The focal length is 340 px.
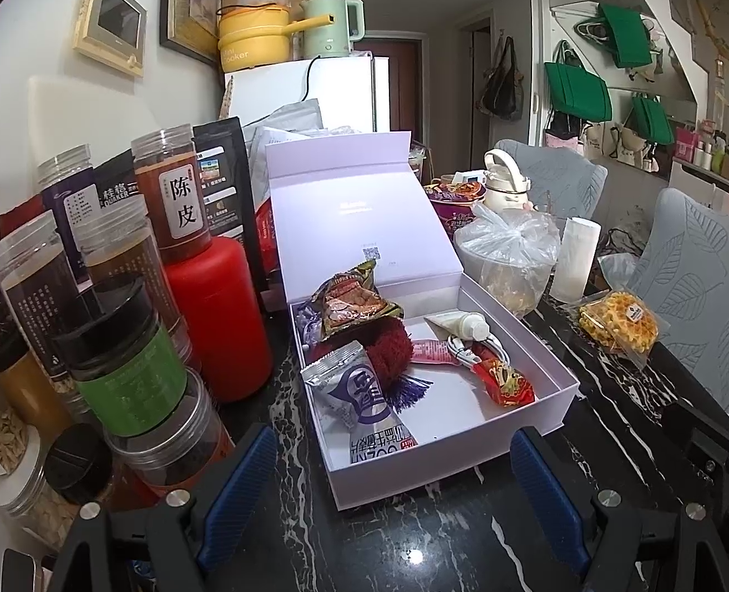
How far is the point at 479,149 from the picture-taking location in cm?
281.8

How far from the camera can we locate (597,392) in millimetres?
301

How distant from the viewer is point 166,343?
178 mm

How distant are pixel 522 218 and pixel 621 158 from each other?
2274 millimetres

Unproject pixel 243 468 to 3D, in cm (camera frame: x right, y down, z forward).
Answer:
(-3.6, 4.9, 8.5)

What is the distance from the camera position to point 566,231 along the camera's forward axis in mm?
422

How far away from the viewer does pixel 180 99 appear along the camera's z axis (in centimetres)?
67.0

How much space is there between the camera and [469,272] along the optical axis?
1.419 ft

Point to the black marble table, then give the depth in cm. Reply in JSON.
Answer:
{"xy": [392, 575], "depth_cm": 17.5}

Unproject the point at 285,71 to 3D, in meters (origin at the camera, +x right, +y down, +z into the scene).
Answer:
(-0.250, -0.691, 0.858)

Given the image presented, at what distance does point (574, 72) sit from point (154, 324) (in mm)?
2209

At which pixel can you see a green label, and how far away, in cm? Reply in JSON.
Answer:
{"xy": [125, 381], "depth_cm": 14.6}

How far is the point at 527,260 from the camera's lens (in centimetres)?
38.0

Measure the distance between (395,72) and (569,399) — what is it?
160.45 inches

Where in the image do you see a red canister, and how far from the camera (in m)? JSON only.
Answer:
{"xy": [219, 314], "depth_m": 0.285}

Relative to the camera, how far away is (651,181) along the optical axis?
4.975 feet

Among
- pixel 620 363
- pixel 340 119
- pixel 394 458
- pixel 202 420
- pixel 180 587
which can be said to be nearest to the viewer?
pixel 180 587

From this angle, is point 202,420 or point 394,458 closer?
point 202,420

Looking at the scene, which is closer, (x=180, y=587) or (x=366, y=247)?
(x=180, y=587)

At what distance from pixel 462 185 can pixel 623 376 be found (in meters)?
0.465
